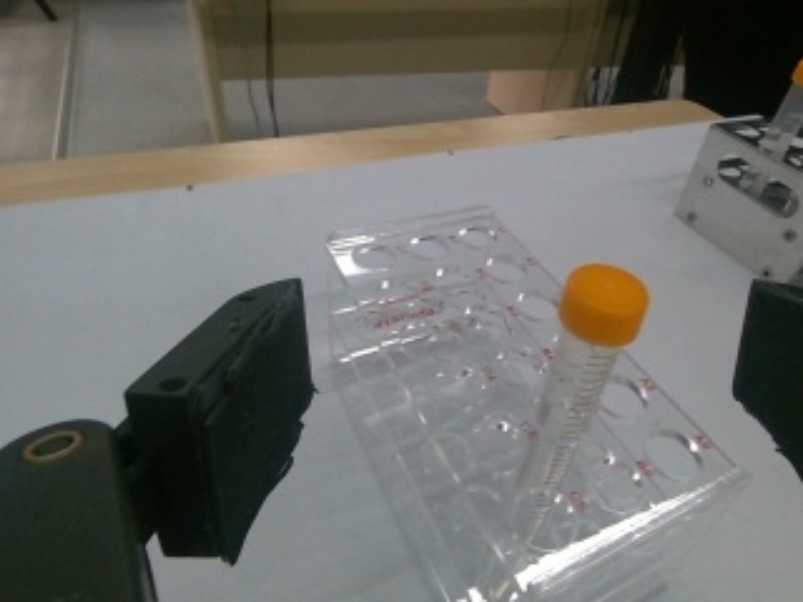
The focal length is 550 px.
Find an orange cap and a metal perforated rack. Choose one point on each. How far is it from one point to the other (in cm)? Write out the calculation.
Orange cap: at (606, 294), depth ≈ 13.3 cm
Metal perforated rack: at (794, 229), depth ≈ 33.8 cm
Difference in the image plane ≈ 17.6 cm
Depth difference = 33.8 − 13.3 = 20.5 cm
Straight-line distance = √(difference in the image plane² + depth difference²) = √(17.6² + 20.5²) = 27.0 cm
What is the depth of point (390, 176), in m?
0.411
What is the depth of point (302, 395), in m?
0.092
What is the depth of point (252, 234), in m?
0.335
